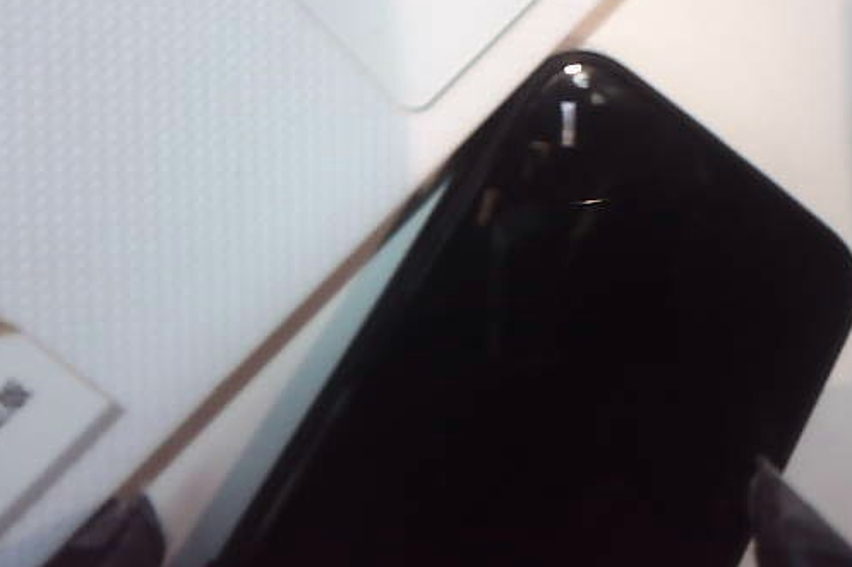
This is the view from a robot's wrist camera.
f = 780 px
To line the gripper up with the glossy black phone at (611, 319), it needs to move 0.023 m to the right.
